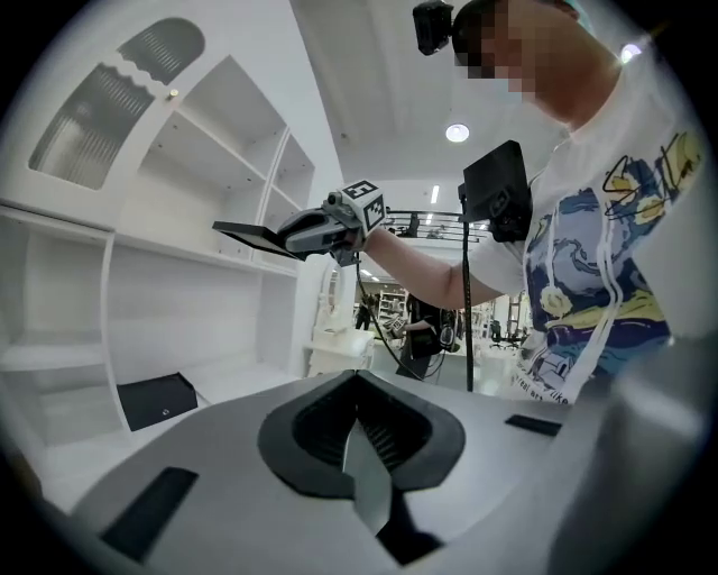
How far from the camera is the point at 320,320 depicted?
1.484 m

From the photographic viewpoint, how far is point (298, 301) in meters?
1.189

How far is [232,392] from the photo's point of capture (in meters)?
0.514

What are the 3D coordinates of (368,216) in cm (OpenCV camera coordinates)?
(1.7, -12.3, 27.7)

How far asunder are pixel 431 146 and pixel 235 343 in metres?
5.390

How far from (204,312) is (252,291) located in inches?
10.76

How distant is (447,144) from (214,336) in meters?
5.499

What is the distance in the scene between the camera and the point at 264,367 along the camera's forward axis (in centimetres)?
77.1

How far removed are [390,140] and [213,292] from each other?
5004 millimetres

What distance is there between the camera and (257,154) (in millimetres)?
532

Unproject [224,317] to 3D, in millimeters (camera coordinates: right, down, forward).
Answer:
(-596, 133, 636)

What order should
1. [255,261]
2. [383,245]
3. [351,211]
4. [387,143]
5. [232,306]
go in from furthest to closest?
[387,143] → [232,306] → [255,261] → [383,245] → [351,211]

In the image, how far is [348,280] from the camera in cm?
215.1

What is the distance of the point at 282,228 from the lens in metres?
0.247

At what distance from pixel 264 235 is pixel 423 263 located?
0.301 metres

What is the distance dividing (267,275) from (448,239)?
14.250 feet

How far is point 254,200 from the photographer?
0.510 metres

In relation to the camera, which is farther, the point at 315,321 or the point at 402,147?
the point at 402,147

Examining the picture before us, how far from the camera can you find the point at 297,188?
78.4cm

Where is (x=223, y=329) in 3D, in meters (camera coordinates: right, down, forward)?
(-0.603, 0.189, 0.631)

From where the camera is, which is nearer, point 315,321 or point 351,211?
point 351,211

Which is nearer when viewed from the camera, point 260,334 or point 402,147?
point 260,334

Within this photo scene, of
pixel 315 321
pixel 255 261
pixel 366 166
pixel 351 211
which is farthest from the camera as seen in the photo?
pixel 366 166
